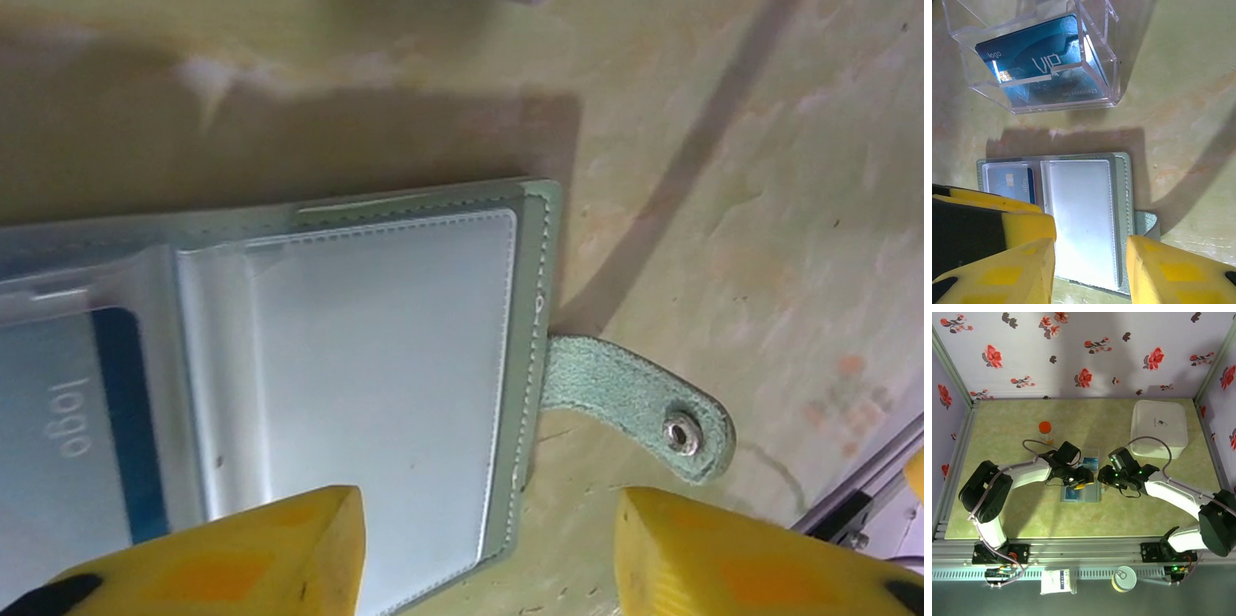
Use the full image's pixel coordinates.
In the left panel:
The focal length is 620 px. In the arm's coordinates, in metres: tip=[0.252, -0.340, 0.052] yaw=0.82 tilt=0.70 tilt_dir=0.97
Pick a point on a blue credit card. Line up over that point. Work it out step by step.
Blue credit card: pixel (124, 428)
Where the gripper would land: (385, 391)
Offset right in the picture ≈ -0.043 m
Offset up in the picture ≈ 0.014 m (measured in the arm's xy plane; from this camera angle, the point appears below the landing spot)
Picture right, in the arm's axes = (cos(yaw), sin(yaw)) = (cos(0.82), sin(0.82)) = (0.682, 0.731)
Picture up, in the arm's axes = (-sin(yaw), cos(yaw)) = (-0.731, 0.682)
Move = offset right × picture right + offset up × picture up = -0.043 × (0.682, 0.731) + 0.014 × (-0.731, 0.682) = (-0.040, -0.022) m
Target = tip + move = (0.252, -0.340) + (-0.040, -0.022) = (0.212, -0.362) m
Distance to move = √((-0.040)² + (-0.022)²) = 0.046 m
Lined up before the move (within 0.02 m)? 0.046 ≥ 0.02, so no
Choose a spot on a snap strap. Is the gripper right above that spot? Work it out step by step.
Snap strap: pixel (647, 408)
Where the gripper would land: (385, 391)
Offset right in the picture ≈ 0.060 m
Offset up in the picture ≈ -0.020 m
Picture right, in the arm's axes = (cos(yaw), sin(yaw)) = (cos(0.82), sin(0.82)) = (0.682, 0.731)
Picture up, in the arm's axes = (-sin(yaw), cos(yaw)) = (-0.731, 0.682)
Move = offset right × picture right + offset up × picture up = 0.060 × (0.682, 0.731) + (-0.020) × (-0.731, 0.682) = (0.056, 0.030) m
Target = tip + move = (0.252, -0.340) + (0.056, 0.030) = (0.308, -0.310) m
Distance to move = √(0.056² + 0.030²) = 0.064 m
Lined up (within 0.02 m)? 0.064 ≥ 0.02, so no
